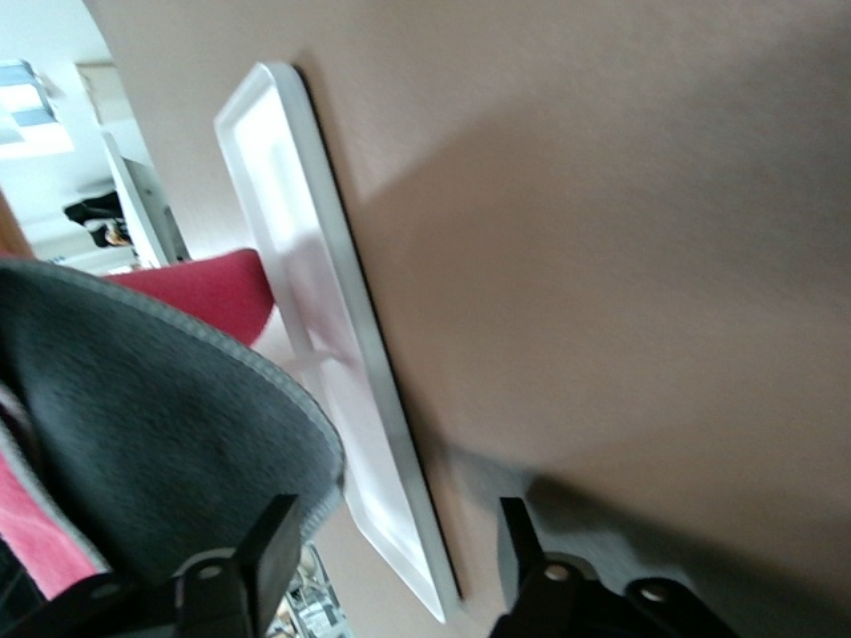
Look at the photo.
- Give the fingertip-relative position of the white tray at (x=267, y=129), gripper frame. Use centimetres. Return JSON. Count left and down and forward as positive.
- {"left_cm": 5.5, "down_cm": -13.7, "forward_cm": 5.4}
